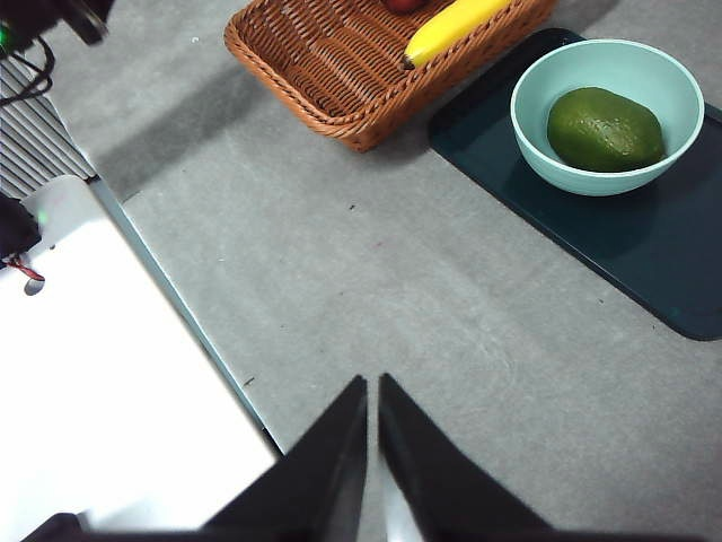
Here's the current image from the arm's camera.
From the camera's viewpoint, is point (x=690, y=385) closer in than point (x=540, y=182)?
yep
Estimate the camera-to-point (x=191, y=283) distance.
41.3 cm
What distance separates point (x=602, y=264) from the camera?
34.9 cm
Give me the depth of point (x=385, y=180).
42.2 cm
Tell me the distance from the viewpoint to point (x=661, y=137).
34.4 cm
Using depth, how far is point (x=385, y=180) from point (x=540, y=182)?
12.2 cm
